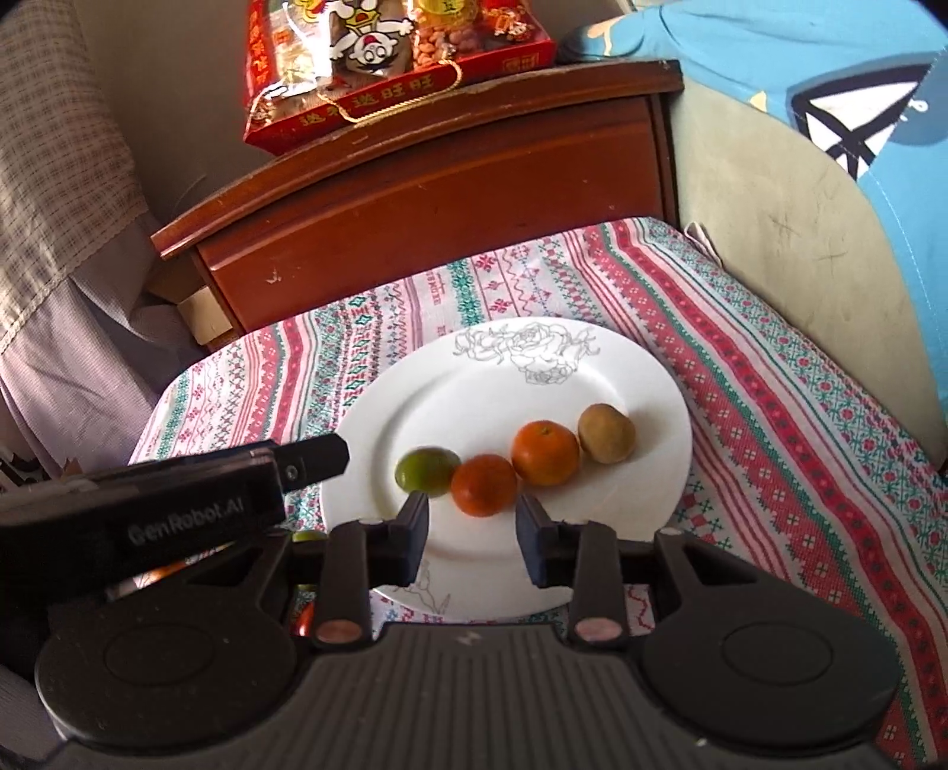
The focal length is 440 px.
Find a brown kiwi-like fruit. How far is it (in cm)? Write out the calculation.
Pixel: (607, 434)
Endpoints: (583, 411), (628, 456)
Span in pixels = sqrt((628 - 583)^2 + (456 - 411)^2) = 64 px
Actual span: about 3.1 cm
Distance from the camera = focal length * actual span / span in pixels = 440 * 3.1 / 64 = 21.3 cm
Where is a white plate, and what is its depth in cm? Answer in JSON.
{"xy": [462, 394], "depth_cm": 28.1}
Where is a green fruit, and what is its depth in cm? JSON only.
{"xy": [426, 469], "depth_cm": 21.4}
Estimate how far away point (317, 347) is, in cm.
38.3
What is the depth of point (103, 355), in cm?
43.1
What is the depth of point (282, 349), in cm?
39.2
